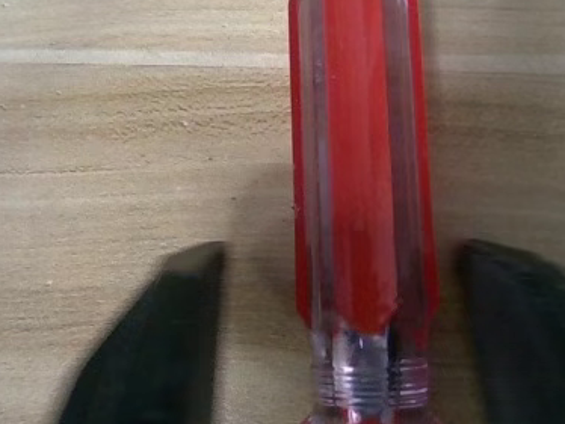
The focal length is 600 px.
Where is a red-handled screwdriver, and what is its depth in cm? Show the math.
Pixel: (363, 224)
Endpoints: (295, 245), (433, 238)
Apparent span = √((433 − 295)² + (245 − 238)²) = 138 px
Physical span ≈ 2.3 cm
Depth = focal length × physical span / apparent span = 600 × 2.3 / 138 = 10.0 cm
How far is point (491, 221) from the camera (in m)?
0.110
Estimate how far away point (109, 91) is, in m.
0.125
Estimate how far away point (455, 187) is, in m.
0.112
